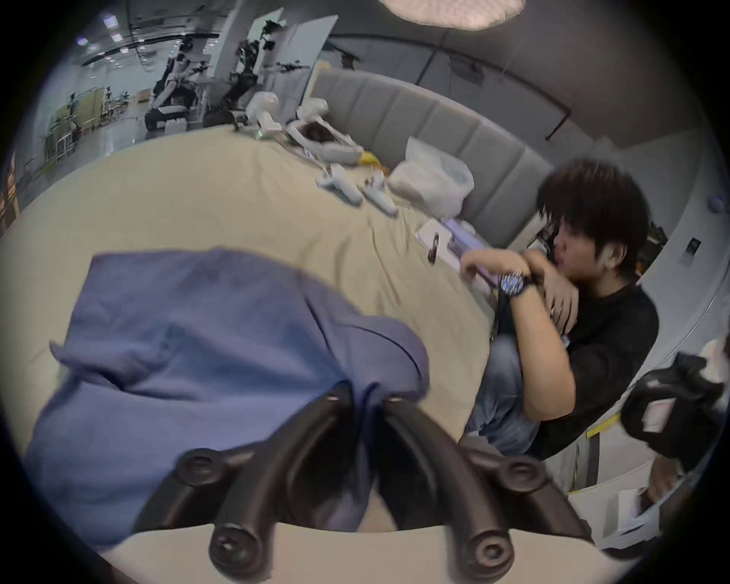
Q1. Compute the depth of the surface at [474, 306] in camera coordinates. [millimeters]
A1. Approx. 344 mm.

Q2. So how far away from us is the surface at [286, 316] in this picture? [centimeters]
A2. Approx. 16 cm.

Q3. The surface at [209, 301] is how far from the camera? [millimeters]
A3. Approx. 148 mm.

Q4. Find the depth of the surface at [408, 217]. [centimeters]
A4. Approx. 47 cm.

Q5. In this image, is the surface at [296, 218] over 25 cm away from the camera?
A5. Yep.

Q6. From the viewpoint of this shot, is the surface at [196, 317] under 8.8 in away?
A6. Yep.

